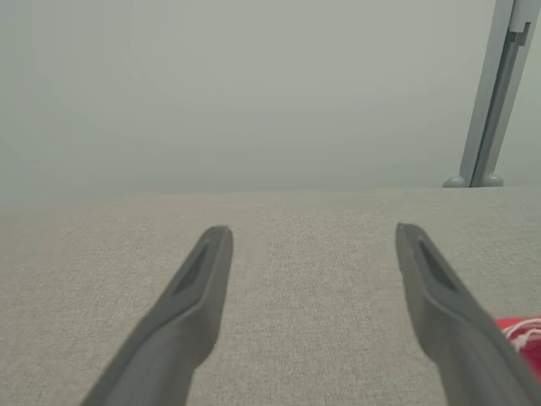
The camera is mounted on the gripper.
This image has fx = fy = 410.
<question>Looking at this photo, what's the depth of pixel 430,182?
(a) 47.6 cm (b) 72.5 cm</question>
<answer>b</answer>
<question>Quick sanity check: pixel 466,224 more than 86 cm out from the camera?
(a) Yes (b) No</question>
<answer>b</answer>
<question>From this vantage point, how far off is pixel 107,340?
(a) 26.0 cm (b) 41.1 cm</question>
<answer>a</answer>
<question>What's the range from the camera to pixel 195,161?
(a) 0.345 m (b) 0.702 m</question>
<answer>b</answer>
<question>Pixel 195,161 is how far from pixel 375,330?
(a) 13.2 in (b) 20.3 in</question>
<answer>b</answer>
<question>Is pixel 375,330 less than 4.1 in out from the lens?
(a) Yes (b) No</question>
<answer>b</answer>
